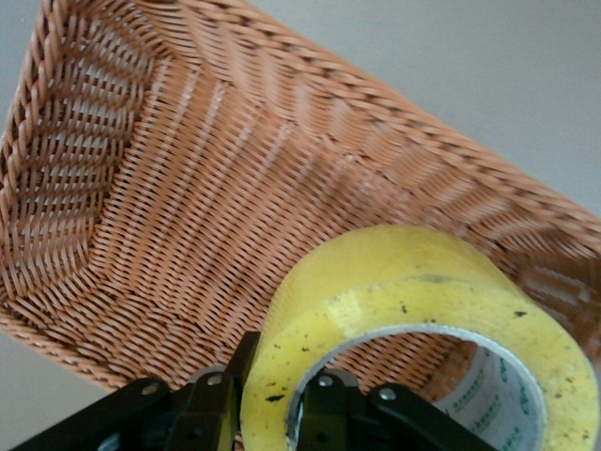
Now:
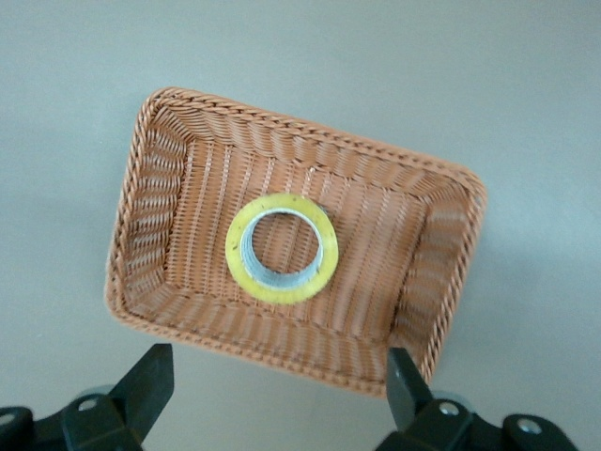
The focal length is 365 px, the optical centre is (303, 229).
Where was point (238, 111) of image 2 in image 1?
[243, 21]
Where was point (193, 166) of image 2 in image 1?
[159, 102]
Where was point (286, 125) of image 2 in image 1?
[326, 73]
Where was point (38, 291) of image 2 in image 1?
out of view
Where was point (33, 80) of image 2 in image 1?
out of view
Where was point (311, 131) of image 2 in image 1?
[369, 96]
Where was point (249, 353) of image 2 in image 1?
hidden
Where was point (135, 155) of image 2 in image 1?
[40, 56]
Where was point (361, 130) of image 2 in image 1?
[449, 113]
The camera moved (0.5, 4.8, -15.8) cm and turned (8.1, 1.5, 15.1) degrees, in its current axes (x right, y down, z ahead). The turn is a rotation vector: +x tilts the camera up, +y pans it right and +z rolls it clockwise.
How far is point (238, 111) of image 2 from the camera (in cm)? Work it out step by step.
Same point in image 1: (243, 21)
Lens distortion: small
Without the rotation = (243, 21) rotated by (-8.1, -1.5, -15.1) degrees = (195, 105)
Shift in x = 195 − 238 = -43 px
Pixels from centre = 195 − 303 = -108 px
Depth = (focal length × move right − pixels from centre × move ahead) ÷ shift = (365 × 0.5 − (-108) × (-15.8)) ÷ (-43) = (182.5 − 1706.4) ÷ (-43) = -1523.9 ÷ (-43) = 35.4 cm
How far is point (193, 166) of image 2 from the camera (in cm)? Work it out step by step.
Same point in image 1: (159, 102)
Lens distortion: small
Without the rotation = (159, 102) rotated by (-8.1, -1.5, -15.1) degrees = (131, 197)
Shift in x = 131 − 193 = -62 px
Pixels from centre = 131 − 303 = -172 px
Depth = (focal length × move right − pixels from centre × move ahead) ÷ shift = (365 × 0.5 − (-172) × (-15.8)) ÷ (-62) = (182.5 − 2717.6) ÷ (-62) = -2535.1 ÷ (-62) = 40.9 cm
